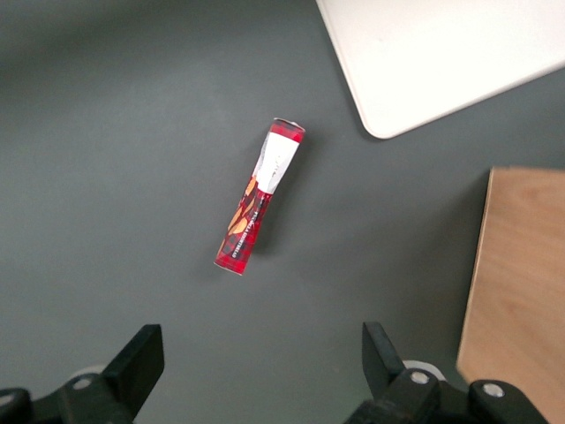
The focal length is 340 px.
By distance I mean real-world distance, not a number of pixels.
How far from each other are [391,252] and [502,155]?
22.9 cm

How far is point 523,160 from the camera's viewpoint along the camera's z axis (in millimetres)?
536

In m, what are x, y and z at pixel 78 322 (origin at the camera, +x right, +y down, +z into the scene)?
(-0.357, 0.183, 0.586)

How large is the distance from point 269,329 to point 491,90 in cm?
51.8

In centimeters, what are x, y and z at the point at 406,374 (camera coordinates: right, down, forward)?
(3.8, 4.9, 10.6)

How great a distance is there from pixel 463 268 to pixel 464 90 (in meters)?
0.29

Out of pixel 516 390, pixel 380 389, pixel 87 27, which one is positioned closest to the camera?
pixel 516 390

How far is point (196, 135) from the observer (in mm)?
524

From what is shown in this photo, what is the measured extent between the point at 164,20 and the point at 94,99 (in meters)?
0.16

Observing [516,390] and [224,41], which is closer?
[516,390]

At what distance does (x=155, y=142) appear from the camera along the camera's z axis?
0.53 metres

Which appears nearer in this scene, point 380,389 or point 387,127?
point 380,389

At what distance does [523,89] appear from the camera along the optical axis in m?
0.52

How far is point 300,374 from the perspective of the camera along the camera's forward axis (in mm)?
612

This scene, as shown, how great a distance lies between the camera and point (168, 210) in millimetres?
548

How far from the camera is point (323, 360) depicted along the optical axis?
60.7 cm

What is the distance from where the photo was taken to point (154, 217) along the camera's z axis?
1.804 feet

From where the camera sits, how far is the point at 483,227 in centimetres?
54.4

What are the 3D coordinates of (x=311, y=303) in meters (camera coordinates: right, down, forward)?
(0.044, 0.148, 0.583)

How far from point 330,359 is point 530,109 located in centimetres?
51.8

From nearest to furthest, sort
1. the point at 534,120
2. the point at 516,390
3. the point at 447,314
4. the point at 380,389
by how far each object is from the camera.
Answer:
1. the point at 516,390
2. the point at 380,389
3. the point at 534,120
4. the point at 447,314

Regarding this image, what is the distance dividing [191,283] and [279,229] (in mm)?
175

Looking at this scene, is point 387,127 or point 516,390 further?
point 387,127
